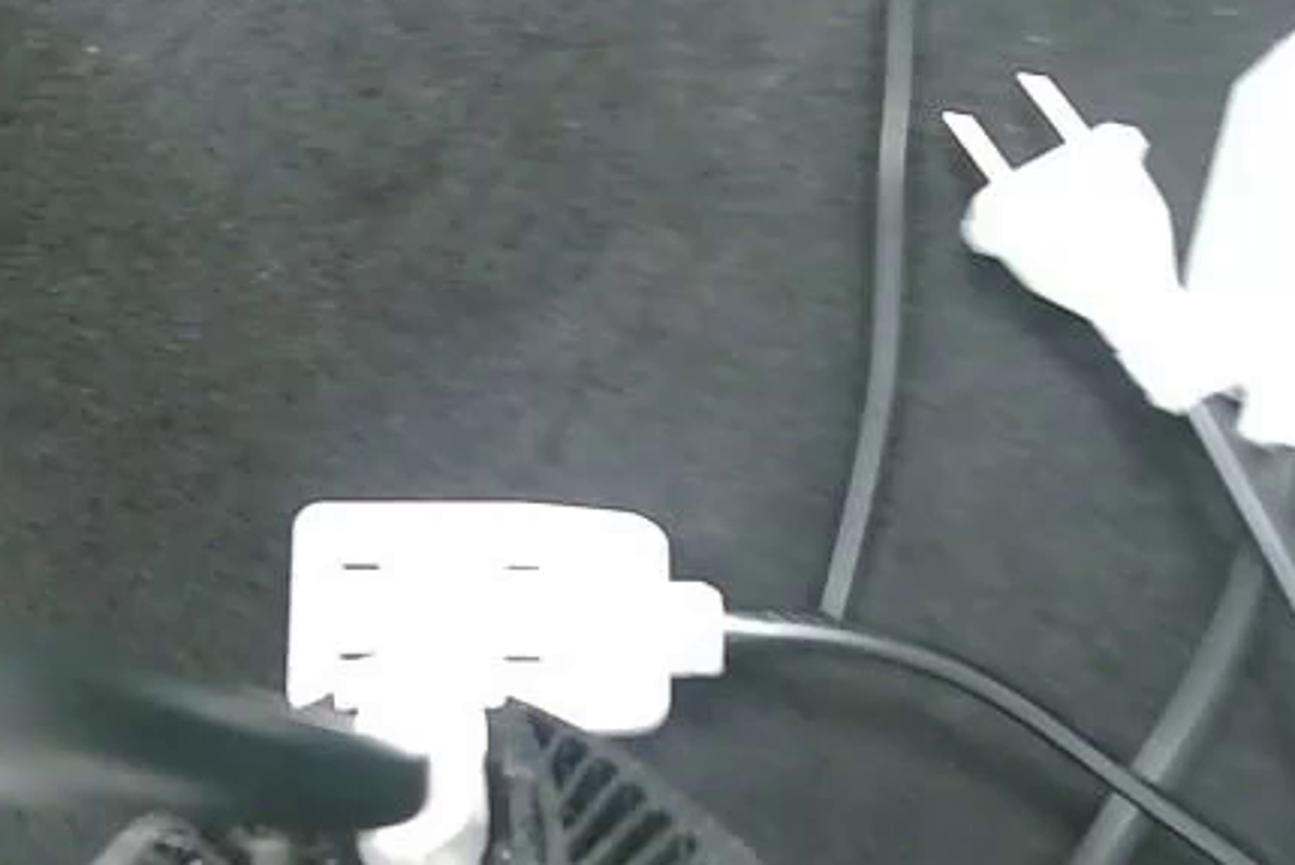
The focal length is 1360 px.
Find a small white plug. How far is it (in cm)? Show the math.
Position in the image: (1076, 221)
Edges: (1016, 273), (1168, 218)
Span in pixels = sqrt((1168 - 1016)^2 + (273 - 218)^2) = 162 px
Real span: about 2.3 cm
Depth = focal length * real span / span in pixels = 1360 * 2.3 / 162 = 19.3 cm
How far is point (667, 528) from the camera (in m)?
0.200
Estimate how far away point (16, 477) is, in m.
0.204
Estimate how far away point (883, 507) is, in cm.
19.9
